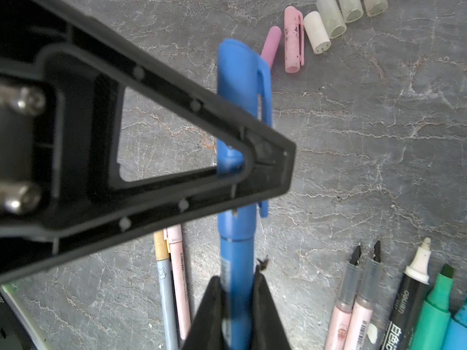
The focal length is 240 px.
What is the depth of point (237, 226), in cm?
8.5
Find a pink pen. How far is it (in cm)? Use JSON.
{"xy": [294, 31], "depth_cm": 21.8}
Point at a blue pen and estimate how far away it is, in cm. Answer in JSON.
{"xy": [244, 84], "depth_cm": 7.4}
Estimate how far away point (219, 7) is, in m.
0.267
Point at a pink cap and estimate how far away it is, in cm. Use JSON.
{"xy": [270, 47], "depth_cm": 22.1}
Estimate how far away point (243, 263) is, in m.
0.085
